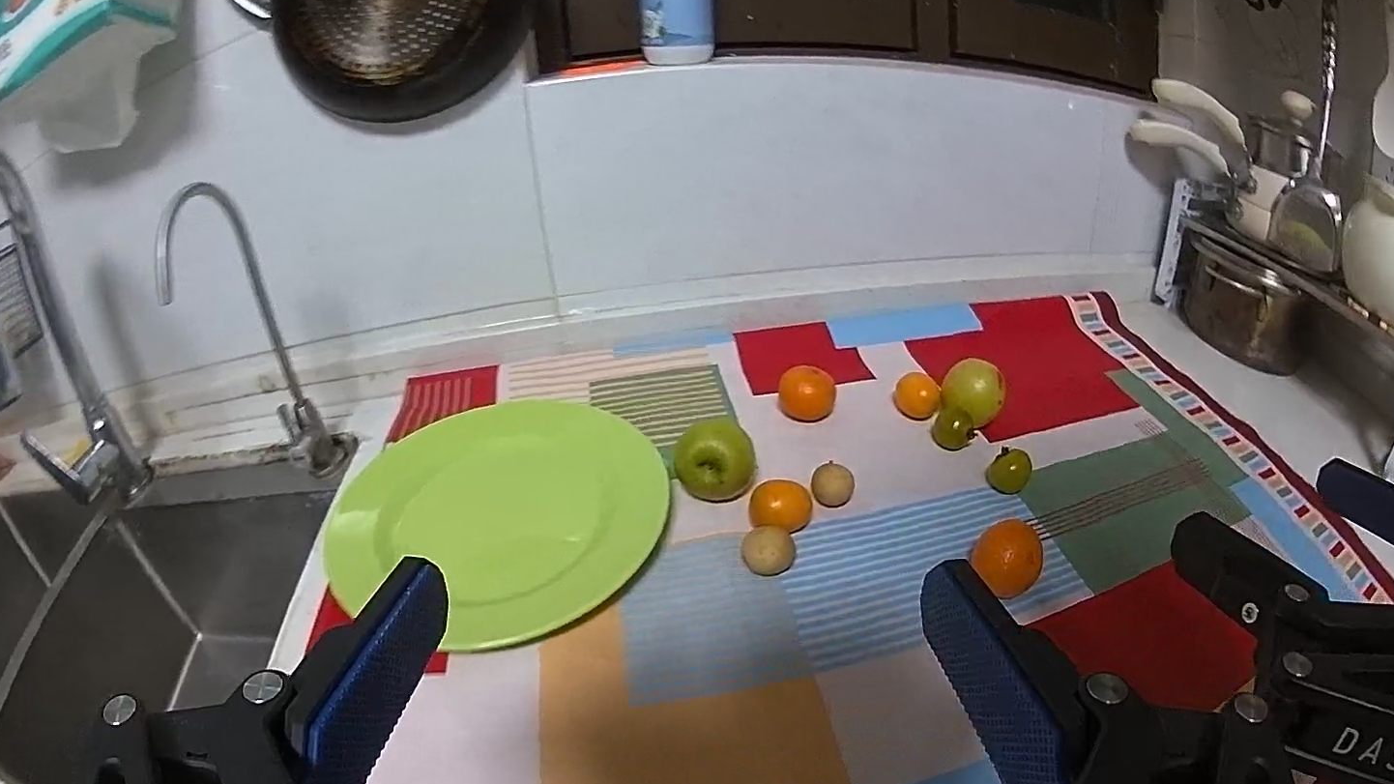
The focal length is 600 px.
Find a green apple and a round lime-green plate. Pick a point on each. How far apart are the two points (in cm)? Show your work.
Green apple: pixel (714, 456), depth ≈ 34.1 cm
Round lime-green plate: pixel (537, 505), depth ≈ 36.0 cm
Gap across the image ≈ 11.5 cm
Depth gap = 36.0 - 34.1 = 1.9 cm
Straight-line distance = sqrt(gap across the image^2 + depth gap^2) = sqrt(11.5^2 + 1.9^2) = 11.7 cm
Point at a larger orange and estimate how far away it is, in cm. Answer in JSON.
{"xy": [1009, 552], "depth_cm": 25.8}
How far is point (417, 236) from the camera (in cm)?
45.6
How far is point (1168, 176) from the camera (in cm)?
51.6
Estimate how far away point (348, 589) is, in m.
0.28
